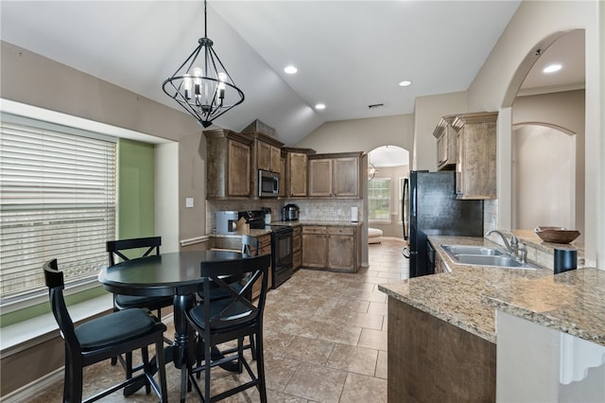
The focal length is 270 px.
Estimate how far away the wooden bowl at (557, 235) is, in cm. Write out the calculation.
Edges: (534, 231), (579, 235)
Physical size ~ 32.8 cm
Apparent size = sqrt((579 - 534)**2 + (235 - 231)**2) = 45 px
Depth = focal length * physical size / apparent size = 270 * 32.8 / 45 = 196.8 cm
